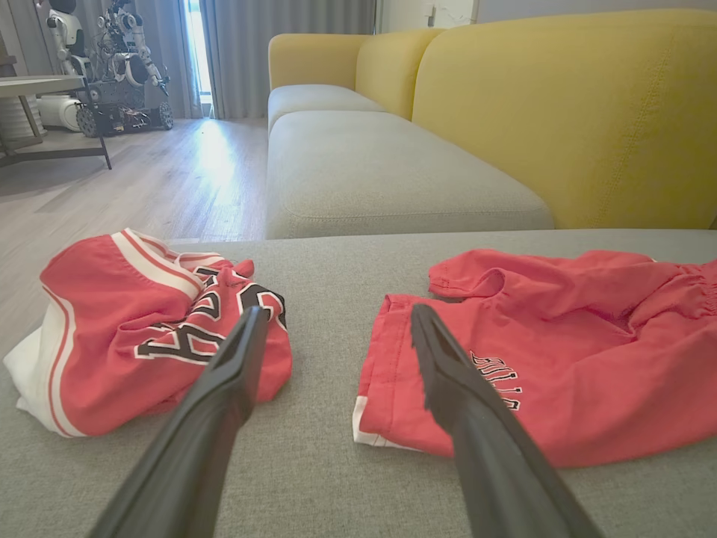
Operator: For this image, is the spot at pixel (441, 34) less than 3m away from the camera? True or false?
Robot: True.
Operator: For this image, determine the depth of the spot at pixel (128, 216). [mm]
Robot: 1418mm.
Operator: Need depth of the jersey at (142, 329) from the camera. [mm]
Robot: 214mm.
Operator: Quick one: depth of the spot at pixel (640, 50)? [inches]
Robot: 24.6in.
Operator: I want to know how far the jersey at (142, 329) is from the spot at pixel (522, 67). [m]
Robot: 1.006m.
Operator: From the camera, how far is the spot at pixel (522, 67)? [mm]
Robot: 901mm.
